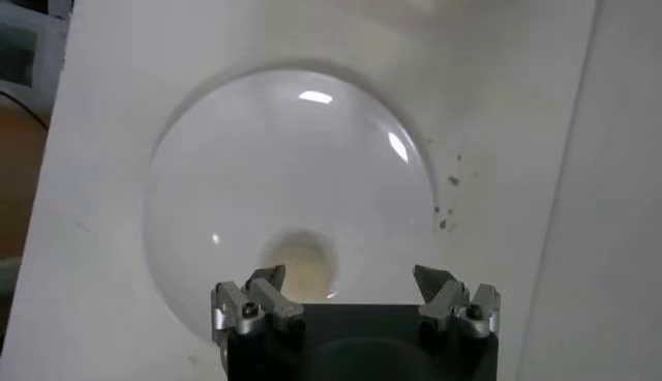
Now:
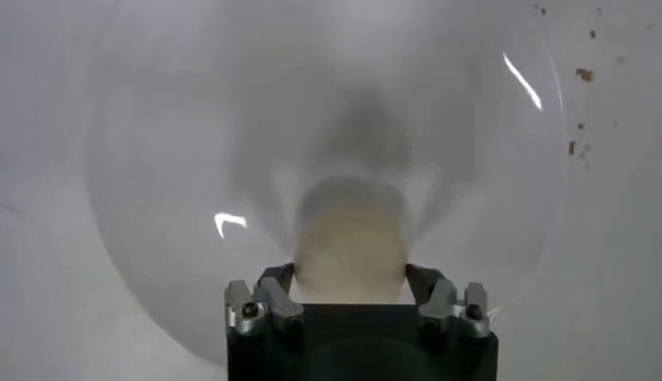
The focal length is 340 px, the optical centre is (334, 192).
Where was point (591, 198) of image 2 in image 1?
[454, 257]
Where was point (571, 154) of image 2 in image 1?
[442, 228]
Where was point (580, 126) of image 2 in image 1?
[449, 212]
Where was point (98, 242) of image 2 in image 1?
[134, 253]
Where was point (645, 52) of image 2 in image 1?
[489, 171]
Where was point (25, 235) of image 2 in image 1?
[88, 244]
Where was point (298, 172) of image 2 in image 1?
[269, 222]
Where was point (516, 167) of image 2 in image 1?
[406, 233]
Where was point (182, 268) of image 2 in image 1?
[188, 275]
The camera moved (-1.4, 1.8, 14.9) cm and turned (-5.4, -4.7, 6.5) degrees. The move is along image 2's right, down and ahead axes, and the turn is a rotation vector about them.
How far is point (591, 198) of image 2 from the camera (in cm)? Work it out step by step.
In image 1: (454, 257)
Lens distortion: small
Corrected for the turn = (454, 257) rotated by (5.4, 4.7, -6.5) degrees = (490, 210)
Parallax in x = 490 - 591 = -101 px
Pixels from centre = 490 - 334 = 156 px
Depth = (focal length × move right - pixels from centre × move ahead) / parallax = (340 × (-1.4) - 156 × 14.9) / (-101) = (-476 - 2324.4) / (-101) = -2800.4 / (-101) = 27.7 cm
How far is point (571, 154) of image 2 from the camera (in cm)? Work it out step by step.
In image 1: (442, 228)
Lens distortion: small
Corrected for the turn = (442, 228) rotated by (5.4, 4.7, -6.5) degrees = (475, 182)
Parallax in x = 475 - 571 = -96 px
Pixels from centre = 475 - 334 = 141 px
Depth = (focal length × move right - pixels from centre × move ahead) / parallax = (340 × (-1.4) - 141 × 14.9) / (-96) = (-476 - 2100.9) / (-96) = -2576.9 / (-96) = 26.8 cm
